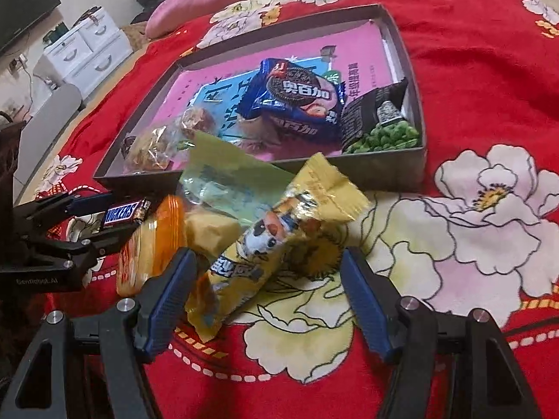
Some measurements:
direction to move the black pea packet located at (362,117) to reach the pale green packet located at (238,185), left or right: left
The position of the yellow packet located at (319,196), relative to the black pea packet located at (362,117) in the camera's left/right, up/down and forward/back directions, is 3.2cm left, 4.5cm down and 2.5cm back.
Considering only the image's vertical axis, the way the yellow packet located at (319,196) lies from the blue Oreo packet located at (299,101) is down.
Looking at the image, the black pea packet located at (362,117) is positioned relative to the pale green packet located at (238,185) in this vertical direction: up.
